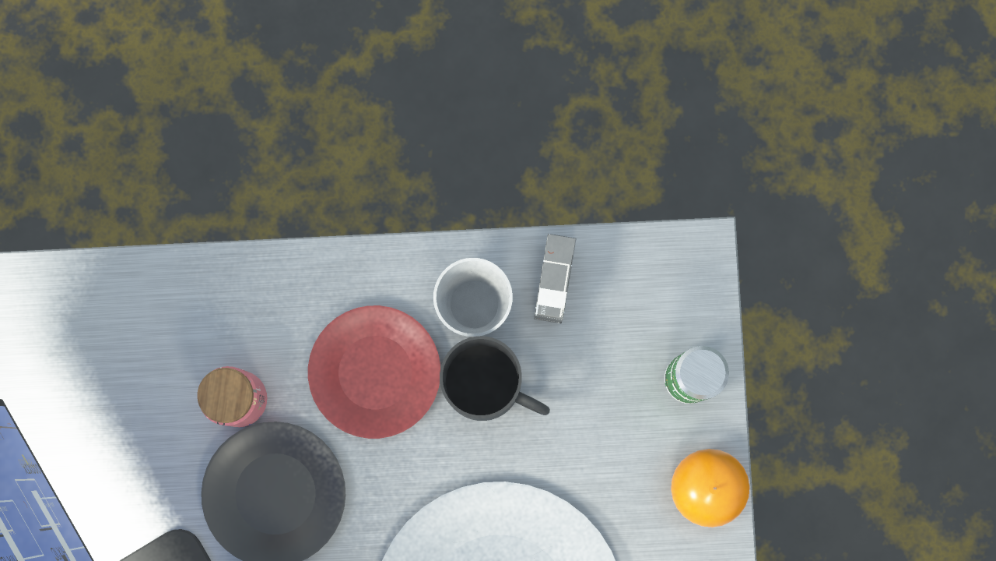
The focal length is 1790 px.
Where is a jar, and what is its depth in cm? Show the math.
Position in the image: (232, 396)
Edge pixels: (226, 425), (238, 367)
Apparent size = √((238 − 226)² + (425 − 367)²) = 59 px
True size ≈ 5.9 cm
Depth = focal length × true size / apparent size = 1790 × 5.9 / 59 = 179.0 cm
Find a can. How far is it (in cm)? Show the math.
Position in the image: (696, 375)
Edge pixels: (684, 351), (708, 398)
Apparent size = √((708 − 684)² + (398 − 351)²) = 53 px
True size ≈ 5.1 cm
Depth = focal length × true size / apparent size = 1790 × 5.1 / 53 = 172.2 cm
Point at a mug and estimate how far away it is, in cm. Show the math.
Position in the image: (484, 379)
Edge pixels: (454, 409), (520, 367)
Apparent size = √((520 − 454)² + (409 − 367)²) = 78 px
True size ≈ 8.3 cm
Depth = focal length × true size / apparent size = 1790 × 8.3 / 78 = 190.5 cm
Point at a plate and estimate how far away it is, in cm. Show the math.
Position in the image: (273, 493)
Edge pixels: (201, 491), (345, 491)
Apparent size = 345 − 201 = 144 px
True size ≈ 15.0 cm
Depth = focal length × true size / apparent size = 1790 × 15.0 / 144 = 186.5 cm
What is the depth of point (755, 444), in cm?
250.3
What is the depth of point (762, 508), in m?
2.494
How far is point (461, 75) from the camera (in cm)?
255.9
